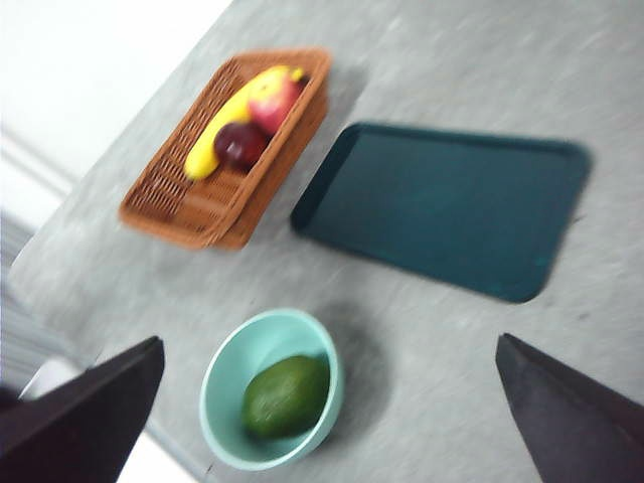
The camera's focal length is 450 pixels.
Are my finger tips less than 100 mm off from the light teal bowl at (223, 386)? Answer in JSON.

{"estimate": false}

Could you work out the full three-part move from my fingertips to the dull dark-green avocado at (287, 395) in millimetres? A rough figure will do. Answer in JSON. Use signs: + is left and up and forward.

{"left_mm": 33, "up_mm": -165, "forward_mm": 177}

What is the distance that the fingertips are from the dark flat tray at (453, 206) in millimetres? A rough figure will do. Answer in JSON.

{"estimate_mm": 326}

